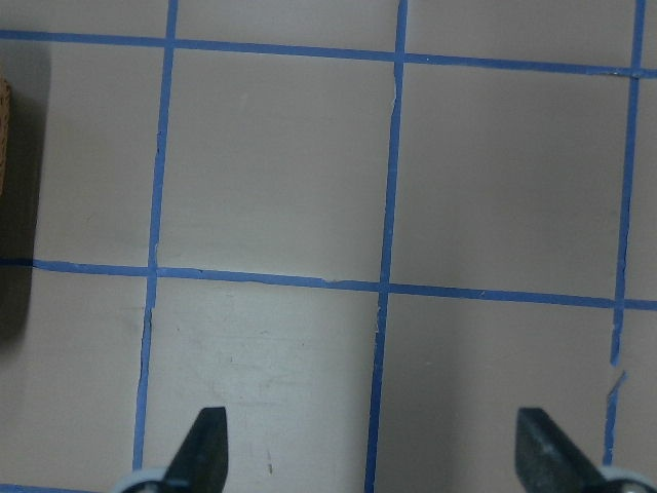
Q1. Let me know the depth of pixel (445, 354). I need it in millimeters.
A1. Around 481mm.

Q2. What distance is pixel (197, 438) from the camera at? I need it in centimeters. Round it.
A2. Around 13cm.

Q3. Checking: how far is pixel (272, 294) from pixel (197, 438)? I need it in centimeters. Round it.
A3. Around 36cm.

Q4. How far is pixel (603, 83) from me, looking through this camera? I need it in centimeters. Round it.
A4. Around 48cm.

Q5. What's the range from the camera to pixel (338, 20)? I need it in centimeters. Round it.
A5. Around 48cm.

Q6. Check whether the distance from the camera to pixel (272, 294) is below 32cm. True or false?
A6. False.

